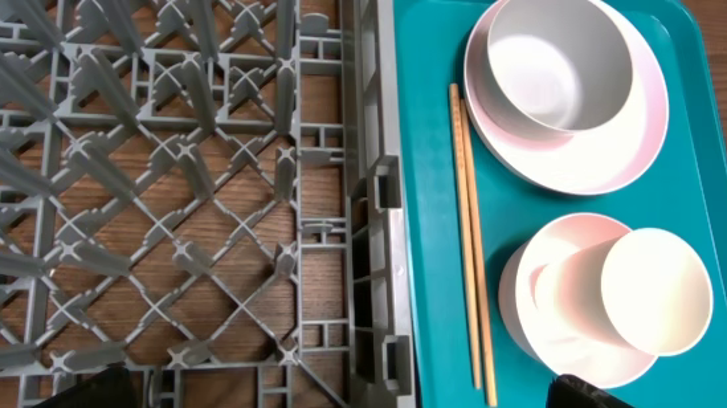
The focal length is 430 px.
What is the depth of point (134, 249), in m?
0.29
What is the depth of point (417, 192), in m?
0.34
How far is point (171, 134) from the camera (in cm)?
30.7
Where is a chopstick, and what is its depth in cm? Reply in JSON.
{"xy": [466, 134], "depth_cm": 34.6}
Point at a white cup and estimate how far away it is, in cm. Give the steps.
Location: (628, 290)
Endpoints: (612, 343), (641, 230)
Span in the image = sqrt((641 - 612)^2 + (343 - 230)^2) = 117 px
Real span ≈ 7.0 cm
Distance from the camera = focal length * real span / span in the image = 430 * 7.0 / 117 = 25.7 cm
